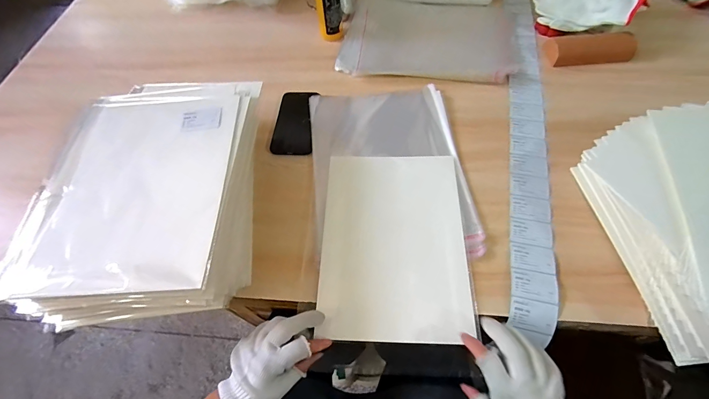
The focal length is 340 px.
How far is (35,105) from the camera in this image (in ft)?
2.160

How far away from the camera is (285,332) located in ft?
1.352

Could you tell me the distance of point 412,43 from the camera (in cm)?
77.3

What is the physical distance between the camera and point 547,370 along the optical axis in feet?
1.212

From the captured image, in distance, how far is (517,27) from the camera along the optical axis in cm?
73.4

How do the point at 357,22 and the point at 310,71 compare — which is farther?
the point at 357,22

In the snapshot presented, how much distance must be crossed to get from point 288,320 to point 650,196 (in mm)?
480

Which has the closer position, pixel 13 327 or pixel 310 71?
pixel 310 71

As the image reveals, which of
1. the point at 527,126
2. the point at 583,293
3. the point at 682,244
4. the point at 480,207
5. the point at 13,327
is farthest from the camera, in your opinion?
the point at 13,327

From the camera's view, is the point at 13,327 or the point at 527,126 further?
the point at 13,327

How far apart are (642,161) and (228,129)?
0.564 m

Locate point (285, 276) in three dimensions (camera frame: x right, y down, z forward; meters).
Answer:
(-0.098, 0.109, 0.480)

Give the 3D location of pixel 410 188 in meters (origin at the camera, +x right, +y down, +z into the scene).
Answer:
(0.089, -0.017, 0.538)

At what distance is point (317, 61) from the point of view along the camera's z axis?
0.701 m

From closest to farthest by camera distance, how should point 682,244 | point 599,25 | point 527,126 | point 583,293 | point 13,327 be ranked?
point 682,244 → point 583,293 → point 527,126 → point 599,25 → point 13,327

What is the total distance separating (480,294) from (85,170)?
1.823 feet

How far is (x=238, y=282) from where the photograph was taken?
17.99 inches

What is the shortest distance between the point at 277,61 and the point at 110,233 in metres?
0.466

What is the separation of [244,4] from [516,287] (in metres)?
0.842

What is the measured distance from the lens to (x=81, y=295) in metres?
0.366

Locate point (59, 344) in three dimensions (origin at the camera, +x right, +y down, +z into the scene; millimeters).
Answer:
(-1015, 500, 1166)

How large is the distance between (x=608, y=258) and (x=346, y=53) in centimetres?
58.6

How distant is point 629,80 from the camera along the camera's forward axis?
0.628 meters
